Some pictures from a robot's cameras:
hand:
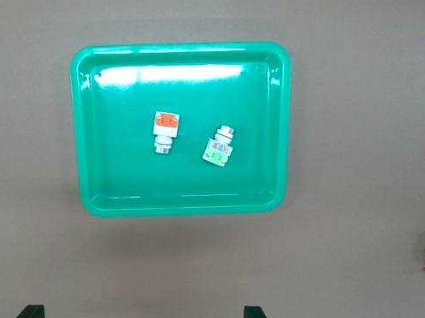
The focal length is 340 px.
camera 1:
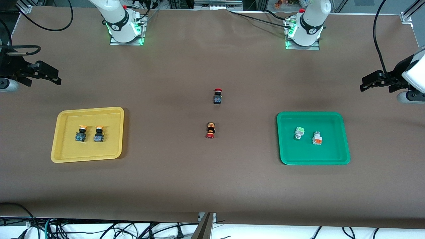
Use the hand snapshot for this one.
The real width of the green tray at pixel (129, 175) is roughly 33.1 cm.
